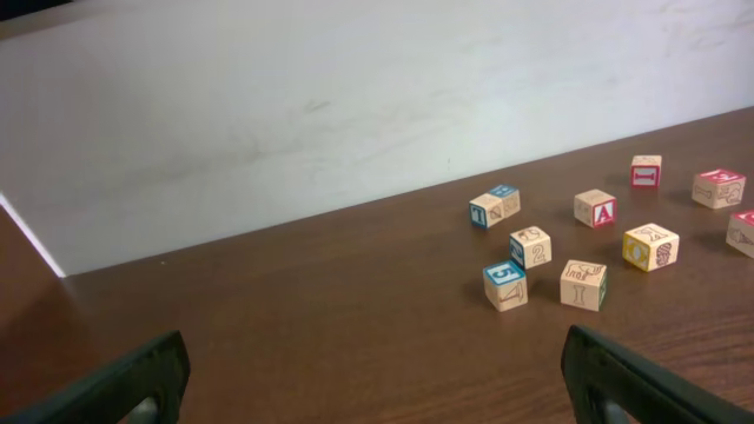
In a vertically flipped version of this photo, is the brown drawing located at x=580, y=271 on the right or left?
right
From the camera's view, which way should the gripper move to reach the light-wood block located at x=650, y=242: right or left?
right
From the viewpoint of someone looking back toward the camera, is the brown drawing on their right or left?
left
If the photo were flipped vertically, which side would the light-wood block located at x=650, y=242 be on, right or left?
right
